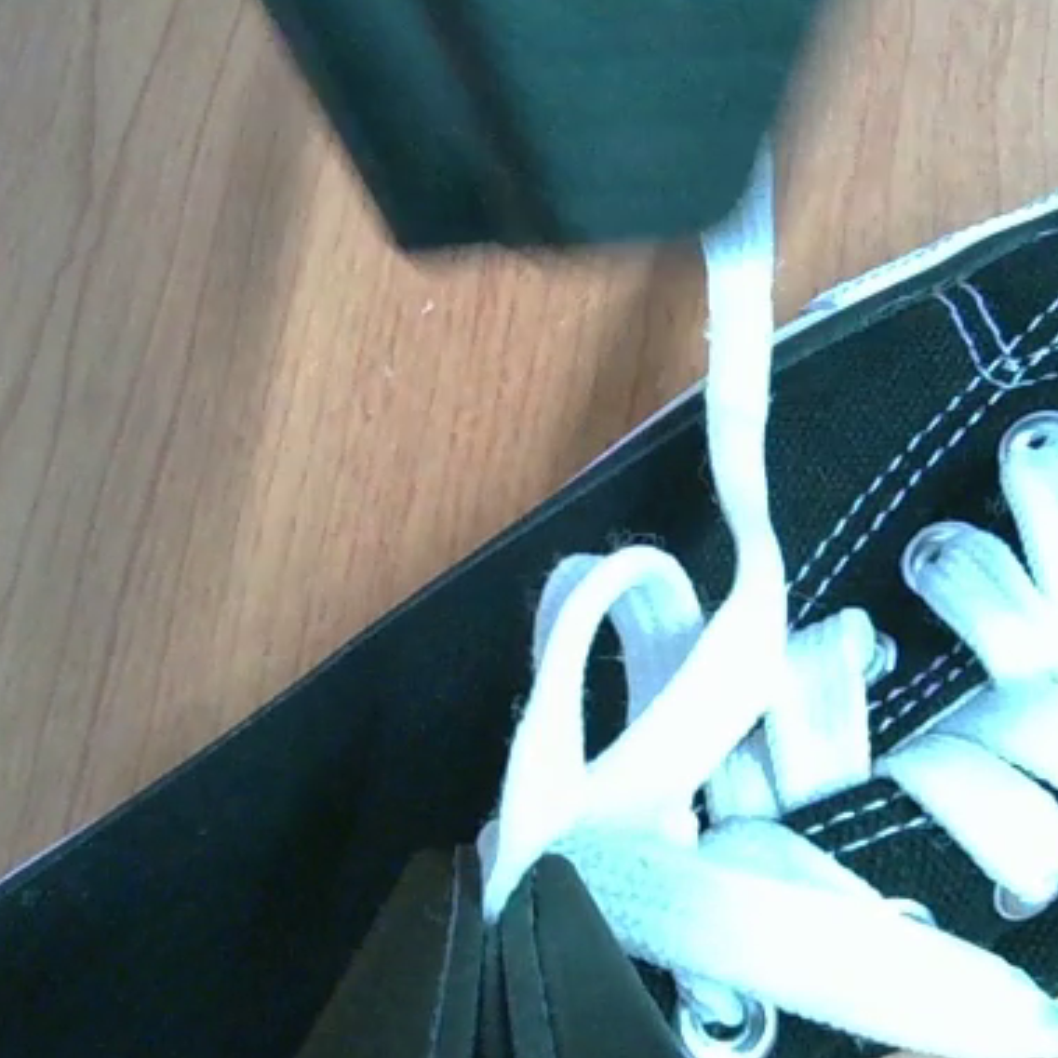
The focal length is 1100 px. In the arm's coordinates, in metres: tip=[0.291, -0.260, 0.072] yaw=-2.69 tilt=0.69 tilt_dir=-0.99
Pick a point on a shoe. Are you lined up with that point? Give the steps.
Shoe: at (978, 702)
Where the gripper would land if lowered straight down: (494, 921)
Error right in the picture ~ 0.049 m
Error up in the picture ~ 0.020 m
Picture right, in the arm's axes = (cos(yaw), sin(yaw)) = (cos(-2.69), sin(-2.69)) = (-0.900, -0.436)
Picture up, in the arm's axes = (-sin(yaw), cos(yaw)) = (0.436, -0.900)
Move = error right * picture right + error up * picture up = 0.049 * (-0.900, -0.436) + 0.020 * (0.436, -0.900) = (-0.035, -0.039) m
Goal = tip + move = (0.291, -0.260) + (-0.035, -0.039) = (0.256, -0.299) m
Distance to move = sqrt((-0.035)**2 + (-0.039)**2) = 0.052 m
Lined up (within 0.02 m)? 0.052 >= 0.02, so no
